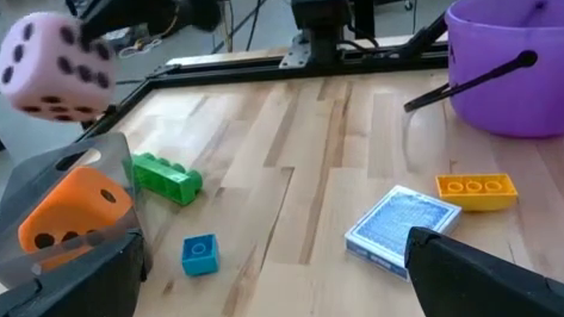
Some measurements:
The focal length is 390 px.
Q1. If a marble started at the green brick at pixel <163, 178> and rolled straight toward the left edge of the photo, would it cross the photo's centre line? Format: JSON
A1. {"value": "no"}

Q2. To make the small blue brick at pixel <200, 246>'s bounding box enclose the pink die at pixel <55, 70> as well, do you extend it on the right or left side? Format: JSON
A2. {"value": "left"}

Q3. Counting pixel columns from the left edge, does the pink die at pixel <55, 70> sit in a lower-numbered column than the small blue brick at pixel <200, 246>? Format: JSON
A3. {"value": "yes"}

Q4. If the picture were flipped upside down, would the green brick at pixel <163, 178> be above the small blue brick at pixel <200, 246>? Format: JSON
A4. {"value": "no"}

